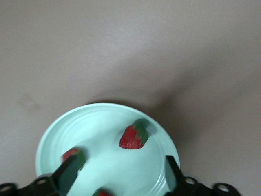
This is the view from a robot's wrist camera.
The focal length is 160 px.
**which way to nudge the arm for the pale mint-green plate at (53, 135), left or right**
Going by the photo, left.

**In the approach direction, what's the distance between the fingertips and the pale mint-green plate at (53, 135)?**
5.4 cm ahead.

